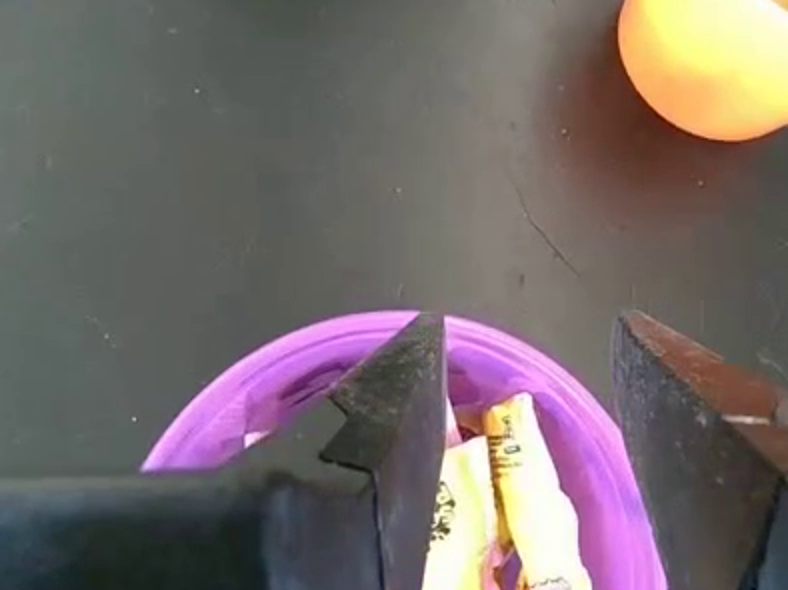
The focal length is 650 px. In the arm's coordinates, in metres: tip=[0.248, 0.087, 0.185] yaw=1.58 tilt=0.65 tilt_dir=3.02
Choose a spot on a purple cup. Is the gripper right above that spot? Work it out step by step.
Purple cup: at (497, 367)
Spot straight below the gripper: (469, 387)
Error right in the picture ≈ 0.007 m
Error up in the picture ≈ 0.006 m
Picture right, in the arm's axes = (cos(yaw), sin(yaw)) = (cos(1.58), sin(1.58)) = (-0.009, 1.000)
Picture up, in the arm's axes = (-sin(yaw), cos(yaw)) = (-1.000, -0.009)
Move = error right × picture right + error up × picture up = 0.007 × (-0.009, 1.000) + 0.006 × (-1.000, -0.009) = (-0.006, 0.007) m
Target = tip + move = (0.248, 0.087) + (-0.006, 0.007) = (0.242, 0.094) m
Length of the move = √((-0.006)² + 0.007²) = 0.009 m
Lined up (within 0.02 m)? 0.009 < 0.02, so yes
